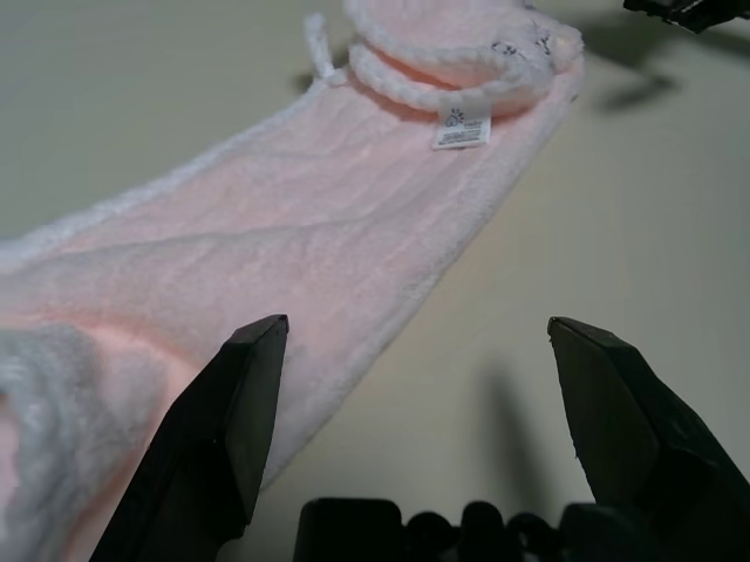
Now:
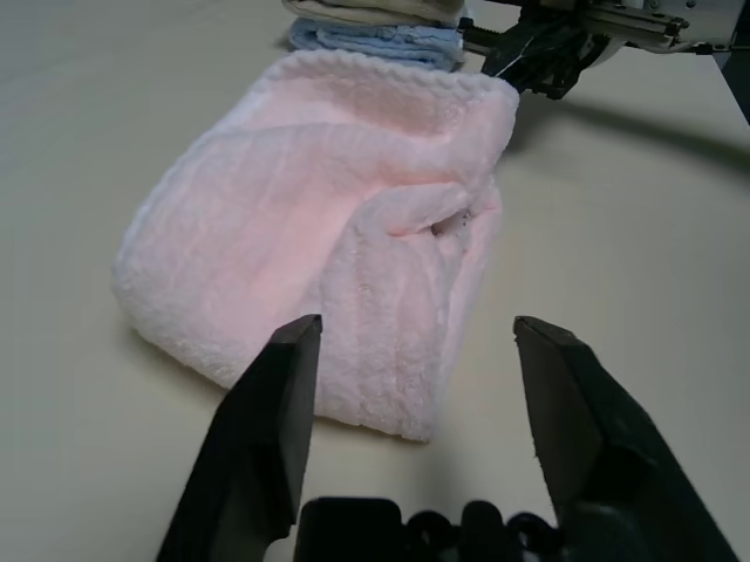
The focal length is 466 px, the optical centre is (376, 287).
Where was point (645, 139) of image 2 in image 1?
out of view
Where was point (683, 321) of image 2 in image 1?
out of view
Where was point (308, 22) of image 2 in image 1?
out of view
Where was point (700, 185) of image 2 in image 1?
out of view
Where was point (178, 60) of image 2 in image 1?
out of view
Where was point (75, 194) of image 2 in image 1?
[178, 61]
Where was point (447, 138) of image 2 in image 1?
moved
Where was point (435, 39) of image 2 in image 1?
out of view
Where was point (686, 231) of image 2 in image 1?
out of view
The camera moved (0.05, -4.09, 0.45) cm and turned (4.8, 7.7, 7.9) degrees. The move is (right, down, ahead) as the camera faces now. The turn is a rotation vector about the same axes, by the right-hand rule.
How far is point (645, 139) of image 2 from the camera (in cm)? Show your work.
In image 1: out of view, so can't triangulate
Depth by eye ≈ 37.8 cm
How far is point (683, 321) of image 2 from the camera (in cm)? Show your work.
In image 1: out of view, so can't triangulate
Depth by eye ≈ 23.2 cm
